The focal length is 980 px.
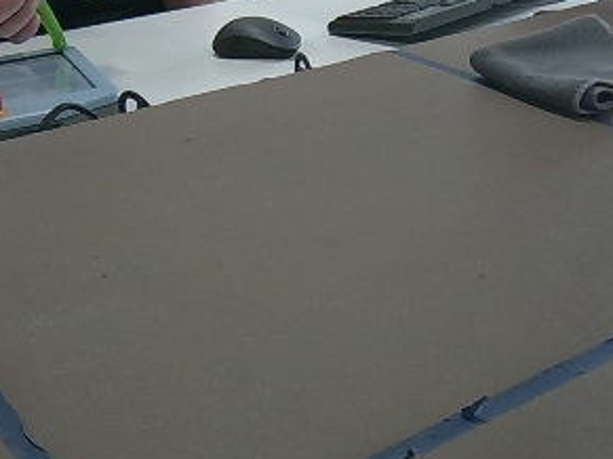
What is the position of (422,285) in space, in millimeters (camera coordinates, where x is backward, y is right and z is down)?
(-427, 51, 24)

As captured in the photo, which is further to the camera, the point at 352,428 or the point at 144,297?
the point at 144,297

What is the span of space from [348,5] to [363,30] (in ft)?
0.637

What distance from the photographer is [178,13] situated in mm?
1390

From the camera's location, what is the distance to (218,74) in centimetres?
110.1

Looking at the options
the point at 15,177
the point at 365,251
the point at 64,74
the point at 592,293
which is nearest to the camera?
the point at 592,293

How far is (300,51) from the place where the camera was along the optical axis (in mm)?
1177

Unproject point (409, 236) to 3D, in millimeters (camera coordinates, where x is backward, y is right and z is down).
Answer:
(-472, 50, 4)

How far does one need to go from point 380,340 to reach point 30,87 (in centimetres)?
69.8

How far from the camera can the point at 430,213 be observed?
0.493m

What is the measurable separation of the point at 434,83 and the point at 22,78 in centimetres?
49.4

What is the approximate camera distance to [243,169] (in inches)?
22.31

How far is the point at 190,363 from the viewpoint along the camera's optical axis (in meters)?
0.382

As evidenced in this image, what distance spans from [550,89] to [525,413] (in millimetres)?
334

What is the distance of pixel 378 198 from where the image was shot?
1.696 feet

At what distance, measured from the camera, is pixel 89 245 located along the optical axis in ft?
1.589

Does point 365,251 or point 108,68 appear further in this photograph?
point 108,68

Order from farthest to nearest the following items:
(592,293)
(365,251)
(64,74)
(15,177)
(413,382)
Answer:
(64,74)
(15,177)
(365,251)
(592,293)
(413,382)

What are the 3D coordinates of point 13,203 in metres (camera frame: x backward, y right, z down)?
(-0.541, -0.158, -0.014)

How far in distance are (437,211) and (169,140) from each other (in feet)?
0.659

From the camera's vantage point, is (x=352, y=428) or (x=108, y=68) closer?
(x=352, y=428)

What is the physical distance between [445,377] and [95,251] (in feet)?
0.654

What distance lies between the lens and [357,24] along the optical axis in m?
1.222
